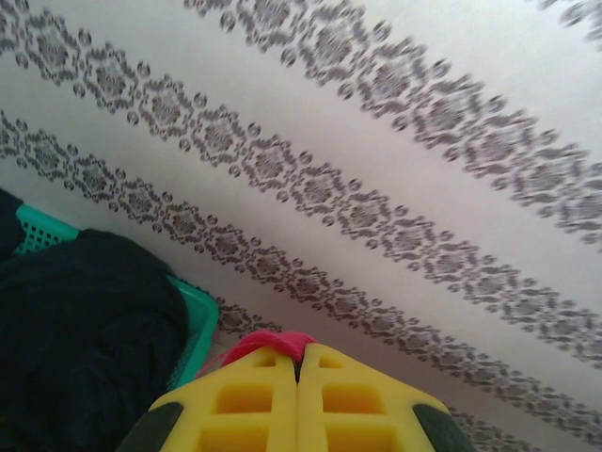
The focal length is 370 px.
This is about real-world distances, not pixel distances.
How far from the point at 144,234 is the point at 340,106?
0.305 metres

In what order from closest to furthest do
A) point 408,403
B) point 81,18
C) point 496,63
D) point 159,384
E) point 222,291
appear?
point 408,403
point 496,63
point 81,18
point 159,384
point 222,291

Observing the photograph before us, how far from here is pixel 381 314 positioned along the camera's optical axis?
1.647ft

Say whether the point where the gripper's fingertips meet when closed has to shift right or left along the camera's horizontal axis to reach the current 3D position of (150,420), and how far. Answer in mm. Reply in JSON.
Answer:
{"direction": "left", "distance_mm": 24}

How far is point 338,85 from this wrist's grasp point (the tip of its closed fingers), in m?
0.296

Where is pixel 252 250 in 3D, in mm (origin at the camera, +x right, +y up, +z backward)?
(-54, -28, -474)

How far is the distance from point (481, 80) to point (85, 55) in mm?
371

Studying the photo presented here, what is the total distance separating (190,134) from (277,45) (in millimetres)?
131

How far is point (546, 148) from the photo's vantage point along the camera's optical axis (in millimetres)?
337

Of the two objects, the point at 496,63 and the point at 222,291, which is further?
the point at 222,291

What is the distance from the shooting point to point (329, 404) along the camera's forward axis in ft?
0.235

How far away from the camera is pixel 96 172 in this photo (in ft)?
1.452

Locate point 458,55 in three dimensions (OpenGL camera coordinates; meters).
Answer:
(0.136, 0.145, -0.305)

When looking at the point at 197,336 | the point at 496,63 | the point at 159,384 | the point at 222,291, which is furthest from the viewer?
the point at 222,291

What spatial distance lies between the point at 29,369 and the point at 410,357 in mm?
485

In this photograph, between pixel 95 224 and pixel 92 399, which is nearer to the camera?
pixel 92 399

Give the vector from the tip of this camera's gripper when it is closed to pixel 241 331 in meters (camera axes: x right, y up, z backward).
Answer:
(-0.084, -0.126, -0.483)

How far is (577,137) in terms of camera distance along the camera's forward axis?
1.071 feet

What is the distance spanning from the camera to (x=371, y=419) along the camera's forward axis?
0.197ft

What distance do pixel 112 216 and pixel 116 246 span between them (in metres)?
0.044

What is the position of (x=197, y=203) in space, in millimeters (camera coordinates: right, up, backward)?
(-117, 30, -445)

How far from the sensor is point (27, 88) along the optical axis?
1.286 ft

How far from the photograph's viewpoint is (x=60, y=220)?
0.500 metres

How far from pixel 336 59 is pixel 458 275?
28.4 centimetres

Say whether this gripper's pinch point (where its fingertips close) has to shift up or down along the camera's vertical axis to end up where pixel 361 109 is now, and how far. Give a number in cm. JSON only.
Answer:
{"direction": "up", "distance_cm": 14.6}

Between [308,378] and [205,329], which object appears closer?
[308,378]

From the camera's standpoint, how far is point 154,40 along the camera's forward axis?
0.340m
